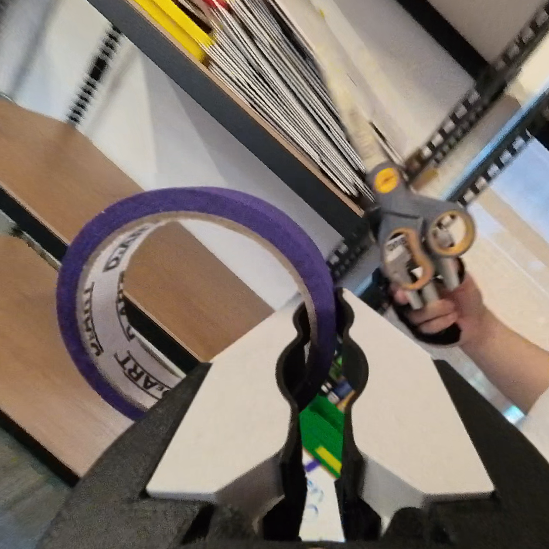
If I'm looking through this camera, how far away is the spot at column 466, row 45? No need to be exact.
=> Its depth is about 115 centimetres.
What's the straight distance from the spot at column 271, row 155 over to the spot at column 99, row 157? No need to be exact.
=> I get 106 centimetres.
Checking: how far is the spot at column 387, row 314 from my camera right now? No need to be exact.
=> It's about 88 centimetres away.
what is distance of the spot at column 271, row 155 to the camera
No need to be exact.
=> Approximately 79 centimetres.
